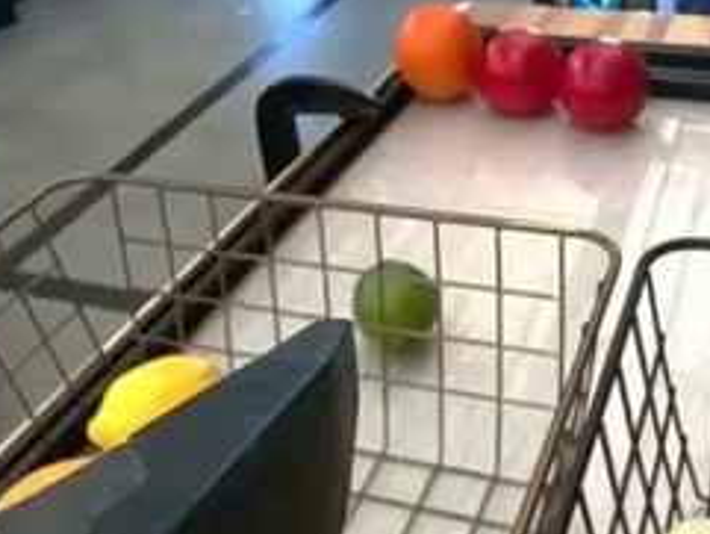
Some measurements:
### Report the depth value at the spot at pixel (431,54).
a. 0.76 m
b. 0.37 m
c. 3.13 m
d. 1.54 m
a.

### Identify whichever of the spot at pixel (464,33) and the spot at pixel (405,358) lies farther from the camera.
a. the spot at pixel (464,33)
b. the spot at pixel (405,358)
a.

### From the camera, how far is the spot at pixel (54,399)?
a. 0.52 m
b. 1.11 m
a.

### Say the depth of the spot at pixel (546,72).
a. 0.37 m
b. 0.73 m
b.

### The spot at pixel (36,157) and the spot at pixel (408,110): which is further from the camera?
a. the spot at pixel (408,110)
b. the spot at pixel (36,157)
b.

